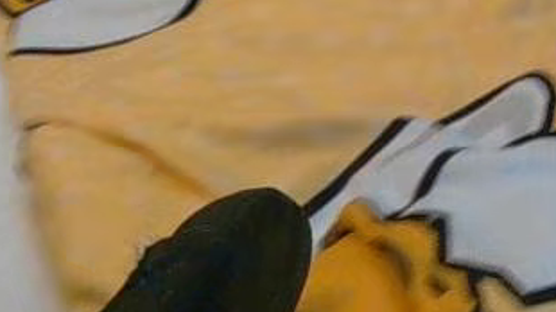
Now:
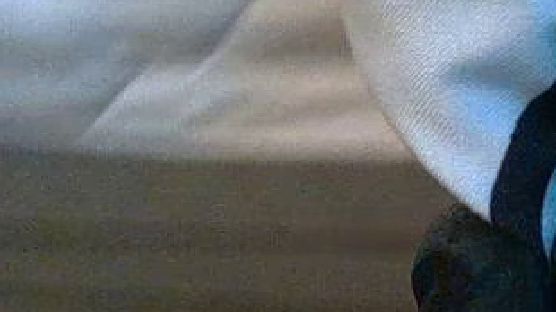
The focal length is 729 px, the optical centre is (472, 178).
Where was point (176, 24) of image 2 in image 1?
out of view
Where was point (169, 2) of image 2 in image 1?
out of view
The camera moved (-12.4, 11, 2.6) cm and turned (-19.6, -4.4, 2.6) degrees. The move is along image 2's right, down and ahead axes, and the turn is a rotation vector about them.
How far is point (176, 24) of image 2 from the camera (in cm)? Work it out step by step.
Match in image 1: out of view, so can't triangulate
Depth by eye ≈ 37.0 cm
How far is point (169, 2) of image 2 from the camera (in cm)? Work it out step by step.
Match in image 1: out of view, so can't triangulate
Depth by eye ≈ 36.3 cm
